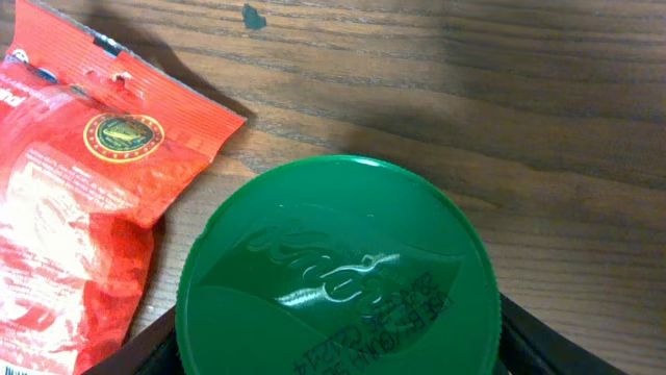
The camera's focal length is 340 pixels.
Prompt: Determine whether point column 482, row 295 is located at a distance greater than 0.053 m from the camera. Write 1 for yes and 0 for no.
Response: 1

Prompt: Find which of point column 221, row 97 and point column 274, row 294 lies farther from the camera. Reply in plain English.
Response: Point column 221, row 97, it's more distant.

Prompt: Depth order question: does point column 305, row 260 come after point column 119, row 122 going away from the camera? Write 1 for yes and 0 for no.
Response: 0

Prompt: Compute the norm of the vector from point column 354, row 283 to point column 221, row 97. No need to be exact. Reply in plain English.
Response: They're about 0.13 m apart.

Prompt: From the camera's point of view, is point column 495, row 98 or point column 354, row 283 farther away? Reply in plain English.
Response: Point column 495, row 98 is farther.

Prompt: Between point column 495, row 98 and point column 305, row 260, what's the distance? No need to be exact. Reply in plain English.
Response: ~0.13 m

